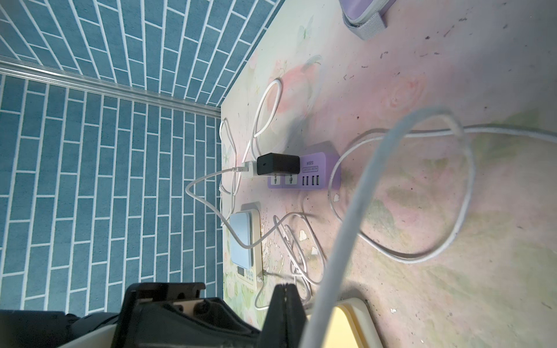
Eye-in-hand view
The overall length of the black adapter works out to 6.8 centimeters.
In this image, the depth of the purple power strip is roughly 27.9 centimeters.
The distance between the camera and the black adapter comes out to 28.8 centimeters.
